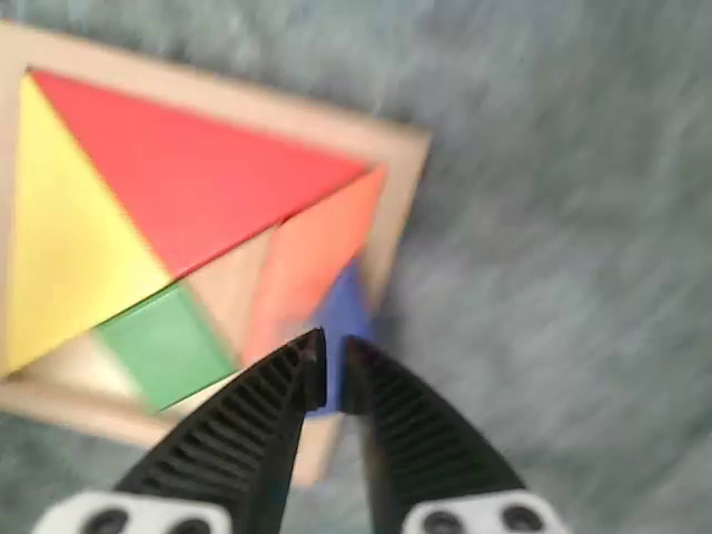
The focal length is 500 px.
**How far into the scene is the surface at (x=305, y=302), counting from the camera? No need to be exact. Tell me briefly.**
0.15 meters.

**Which is closer to where the photo was taken from, the surface at (x=317, y=357) or the surface at (x=22, y=488)? Tell me briefly.**
The surface at (x=317, y=357) is nearer.

**what depth is the surface at (x=374, y=89) at
No need to be exact. Tell me briefly.**
0.14 meters.

**Is the surface at (x=249, y=349) nearer the camera than the surface at (x=263, y=376), or is it the reverse? Tell me briefly.**
The surface at (x=263, y=376) is nearer.

